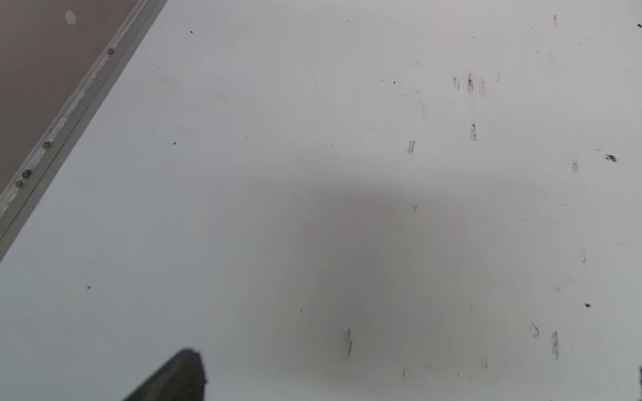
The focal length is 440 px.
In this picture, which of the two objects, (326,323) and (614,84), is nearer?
(326,323)

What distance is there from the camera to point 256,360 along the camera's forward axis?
233 millimetres

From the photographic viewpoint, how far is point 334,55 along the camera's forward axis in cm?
30.6

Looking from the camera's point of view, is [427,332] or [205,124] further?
[205,124]

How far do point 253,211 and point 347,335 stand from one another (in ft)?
0.271

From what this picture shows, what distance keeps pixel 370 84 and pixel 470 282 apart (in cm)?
13.5

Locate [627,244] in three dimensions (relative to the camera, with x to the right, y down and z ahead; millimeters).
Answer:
(162, 24, 216)

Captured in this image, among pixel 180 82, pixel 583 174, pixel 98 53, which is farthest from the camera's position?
pixel 98 53

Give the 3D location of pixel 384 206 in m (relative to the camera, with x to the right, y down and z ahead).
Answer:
(0.036, 0.002, 0.252)

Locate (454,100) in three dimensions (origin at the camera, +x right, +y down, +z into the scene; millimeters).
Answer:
(86, -60, 273)

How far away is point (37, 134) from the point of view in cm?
36.0

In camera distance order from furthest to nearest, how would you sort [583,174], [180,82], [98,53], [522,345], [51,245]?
[98,53]
[180,82]
[51,245]
[583,174]
[522,345]

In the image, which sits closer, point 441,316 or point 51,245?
point 441,316

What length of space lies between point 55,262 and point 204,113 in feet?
0.338

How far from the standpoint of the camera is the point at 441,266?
23.2 centimetres

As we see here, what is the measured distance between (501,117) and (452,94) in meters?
0.034

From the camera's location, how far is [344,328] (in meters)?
0.230

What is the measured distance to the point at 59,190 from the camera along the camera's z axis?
0.961ft

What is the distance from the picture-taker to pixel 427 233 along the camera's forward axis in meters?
0.241

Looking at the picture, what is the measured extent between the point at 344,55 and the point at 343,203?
0.106m

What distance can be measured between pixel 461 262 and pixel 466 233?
15 millimetres

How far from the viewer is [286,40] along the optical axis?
31.8cm

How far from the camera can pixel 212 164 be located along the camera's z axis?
0.929 feet
